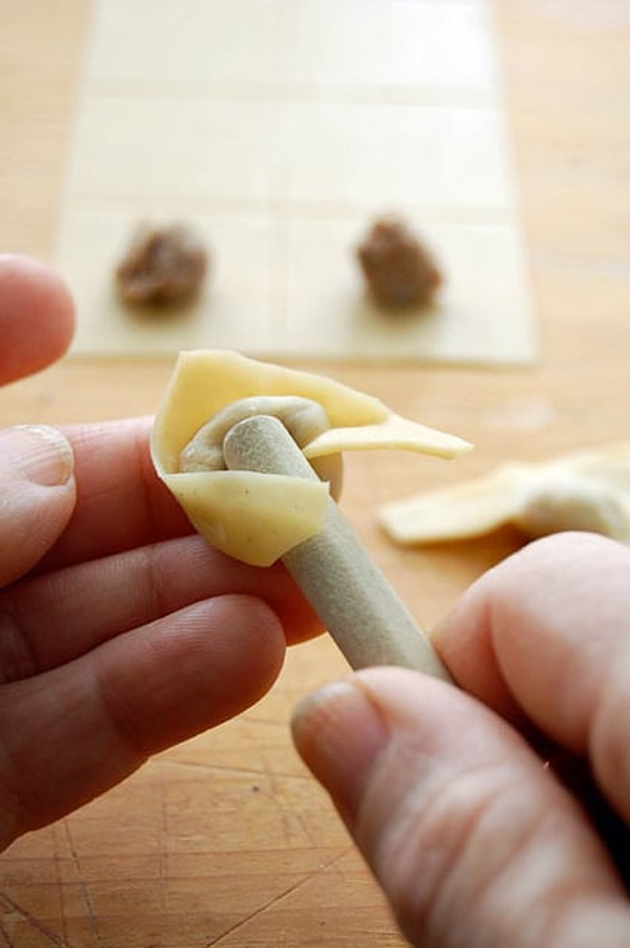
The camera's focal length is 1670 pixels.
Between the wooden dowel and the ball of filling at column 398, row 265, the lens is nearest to the wooden dowel.
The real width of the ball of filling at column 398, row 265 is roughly 0.8 inches.
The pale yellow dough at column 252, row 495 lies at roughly 8.0 inches from the camera.
